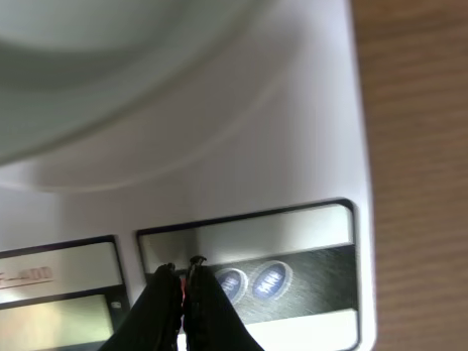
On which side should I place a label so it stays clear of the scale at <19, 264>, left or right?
right
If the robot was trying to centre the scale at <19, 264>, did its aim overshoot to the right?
yes
